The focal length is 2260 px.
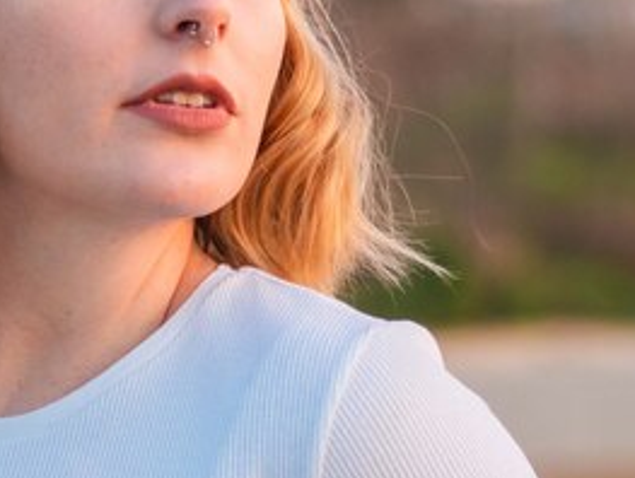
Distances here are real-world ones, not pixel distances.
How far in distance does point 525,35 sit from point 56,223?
19.2m

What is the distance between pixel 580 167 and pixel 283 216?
1825cm

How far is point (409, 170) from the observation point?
57.7 feet

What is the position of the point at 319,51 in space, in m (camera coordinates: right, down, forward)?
(0.00, -0.17, 2.01)

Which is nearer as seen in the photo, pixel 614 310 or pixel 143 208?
pixel 143 208

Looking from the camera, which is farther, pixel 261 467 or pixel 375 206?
pixel 375 206

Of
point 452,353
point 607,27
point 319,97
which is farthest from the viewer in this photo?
point 607,27

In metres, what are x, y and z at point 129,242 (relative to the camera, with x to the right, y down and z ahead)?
(-0.16, 0.00, 1.86)

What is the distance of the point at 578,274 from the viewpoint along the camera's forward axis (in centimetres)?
1722

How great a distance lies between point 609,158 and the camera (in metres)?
20.8

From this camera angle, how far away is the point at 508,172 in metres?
19.2

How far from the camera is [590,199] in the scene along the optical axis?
18.8 meters

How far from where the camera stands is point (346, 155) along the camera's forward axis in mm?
2035

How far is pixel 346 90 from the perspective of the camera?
207cm

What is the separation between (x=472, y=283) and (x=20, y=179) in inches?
555

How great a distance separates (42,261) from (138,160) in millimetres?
170

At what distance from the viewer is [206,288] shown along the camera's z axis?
1.83 meters

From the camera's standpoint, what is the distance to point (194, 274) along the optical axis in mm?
1891

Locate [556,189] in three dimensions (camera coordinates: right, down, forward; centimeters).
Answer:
(201, -42, 1902)

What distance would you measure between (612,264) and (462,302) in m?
2.53

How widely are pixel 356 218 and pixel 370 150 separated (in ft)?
0.43

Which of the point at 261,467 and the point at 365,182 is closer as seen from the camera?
the point at 261,467

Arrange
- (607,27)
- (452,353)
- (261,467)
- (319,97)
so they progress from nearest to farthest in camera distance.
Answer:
(261,467) < (319,97) < (452,353) < (607,27)
